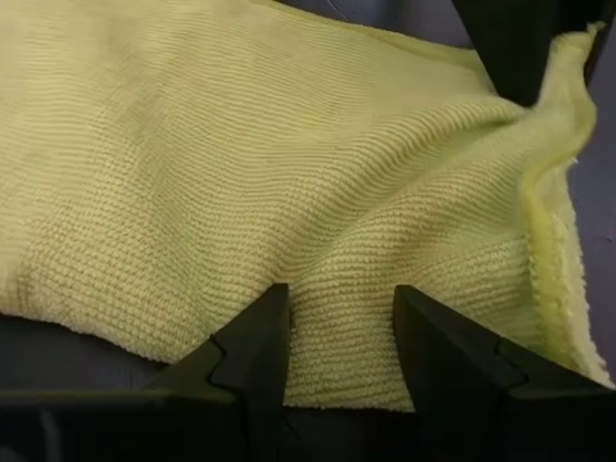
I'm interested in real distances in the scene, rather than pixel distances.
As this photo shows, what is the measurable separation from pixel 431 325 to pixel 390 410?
36mm

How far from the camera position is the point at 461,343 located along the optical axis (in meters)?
0.07

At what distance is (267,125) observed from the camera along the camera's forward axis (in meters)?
0.14

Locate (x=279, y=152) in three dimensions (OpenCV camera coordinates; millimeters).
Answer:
(-9, -25, 132)

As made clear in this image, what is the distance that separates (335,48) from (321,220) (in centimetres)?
7.1

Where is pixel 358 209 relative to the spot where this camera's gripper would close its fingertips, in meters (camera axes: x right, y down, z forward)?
(0.005, -0.026, 0.011)

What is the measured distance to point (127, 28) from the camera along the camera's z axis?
0.15 metres

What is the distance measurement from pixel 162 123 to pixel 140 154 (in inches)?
0.55

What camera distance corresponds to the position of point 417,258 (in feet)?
0.37

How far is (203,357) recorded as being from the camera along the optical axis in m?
0.07

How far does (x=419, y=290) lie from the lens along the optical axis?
0.10 meters

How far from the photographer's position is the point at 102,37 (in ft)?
0.49

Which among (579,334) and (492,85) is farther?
(492,85)

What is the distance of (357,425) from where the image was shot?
0.11 meters

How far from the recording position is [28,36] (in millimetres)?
149

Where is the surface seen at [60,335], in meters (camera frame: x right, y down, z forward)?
(-0.072, 0.030, 0.119)

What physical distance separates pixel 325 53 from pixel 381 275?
0.282 ft

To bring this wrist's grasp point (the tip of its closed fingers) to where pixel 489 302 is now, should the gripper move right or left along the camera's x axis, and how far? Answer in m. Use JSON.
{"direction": "right", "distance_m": 0.038}

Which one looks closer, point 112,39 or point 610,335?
point 610,335

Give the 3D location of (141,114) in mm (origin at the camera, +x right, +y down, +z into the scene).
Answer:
(-55, -38, 137)

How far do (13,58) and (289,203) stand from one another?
0.12 meters

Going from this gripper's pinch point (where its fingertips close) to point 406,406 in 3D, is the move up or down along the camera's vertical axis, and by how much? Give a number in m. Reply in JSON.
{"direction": "down", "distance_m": 0.024}

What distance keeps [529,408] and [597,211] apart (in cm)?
10.1

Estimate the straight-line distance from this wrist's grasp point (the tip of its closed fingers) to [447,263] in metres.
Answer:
0.03
